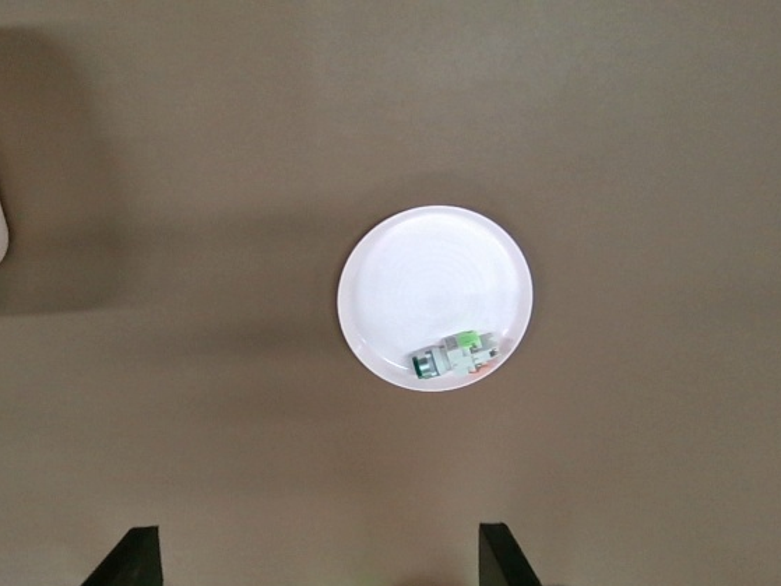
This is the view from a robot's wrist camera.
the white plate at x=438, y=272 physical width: 184 mm
